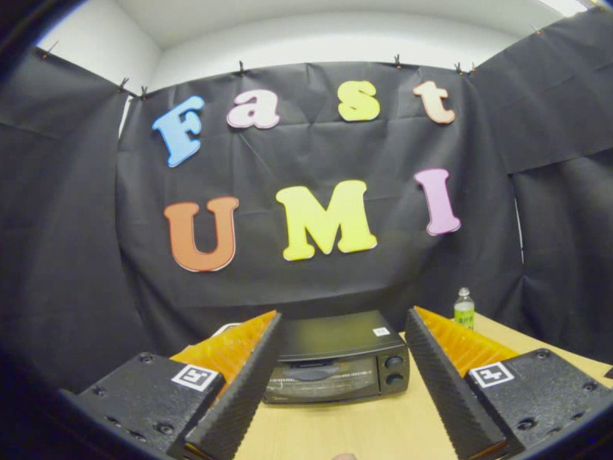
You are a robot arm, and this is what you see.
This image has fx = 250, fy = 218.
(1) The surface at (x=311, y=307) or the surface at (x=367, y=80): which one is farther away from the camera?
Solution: the surface at (x=367, y=80)
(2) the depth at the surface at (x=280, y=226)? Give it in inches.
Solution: roughly 35.9 inches
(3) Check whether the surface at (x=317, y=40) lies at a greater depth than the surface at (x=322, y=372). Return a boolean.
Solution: true
